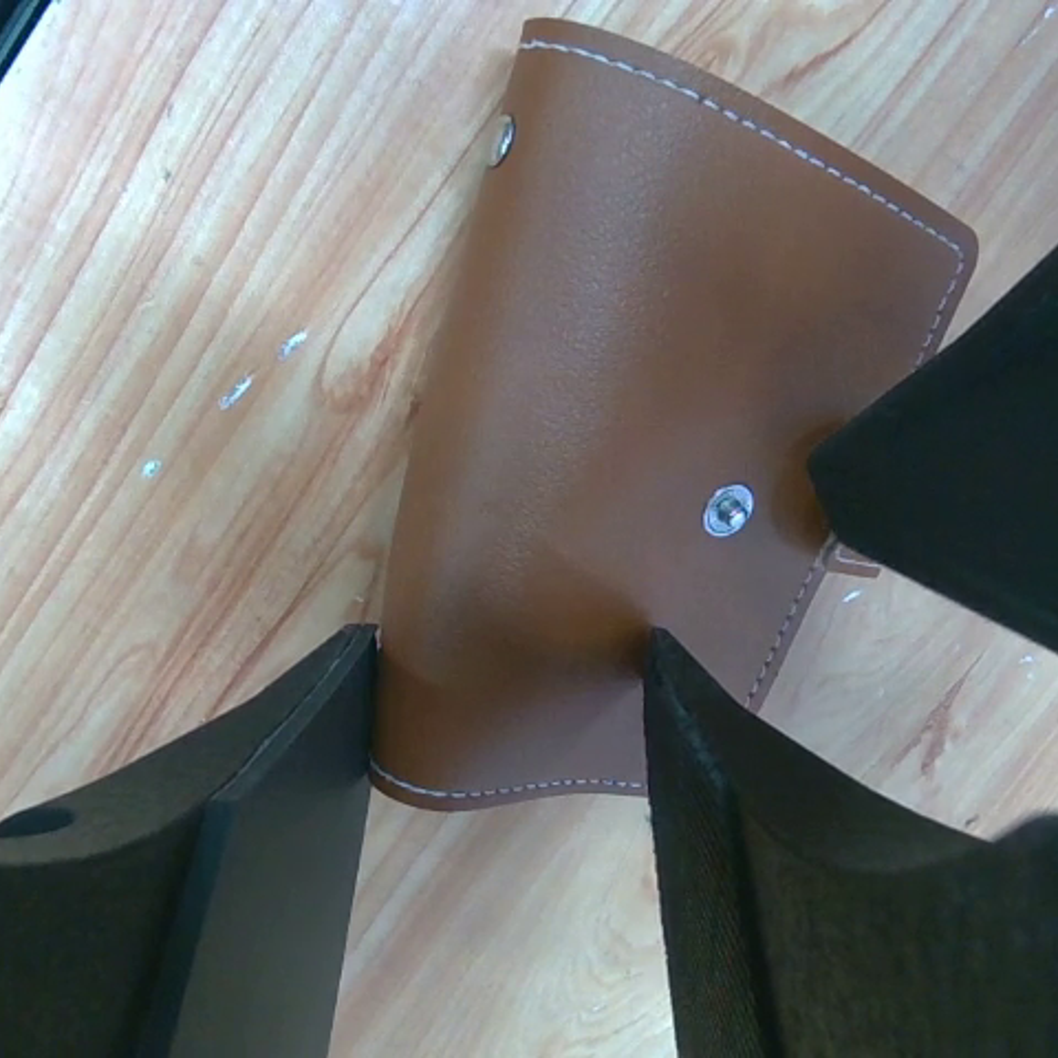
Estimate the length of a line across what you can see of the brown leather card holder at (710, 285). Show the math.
Actual size: about 10.6 cm
Edges: (545, 794), (762, 105)
Apparent size = sqrt((762 - 545)^2 + (794 - 105)^2) = 722 px
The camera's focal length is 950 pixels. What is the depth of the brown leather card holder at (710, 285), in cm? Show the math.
Depth = focal length * actual size / apparent size = 950 * 10.6 / 722 = 13.9 cm
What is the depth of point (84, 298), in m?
0.127
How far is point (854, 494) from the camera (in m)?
0.113
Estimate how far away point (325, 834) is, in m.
0.110
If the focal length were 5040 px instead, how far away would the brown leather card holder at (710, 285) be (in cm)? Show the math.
Depth = focal length * actual size / apparent size = 5040 * 10.6 / 722 = 74.0 cm
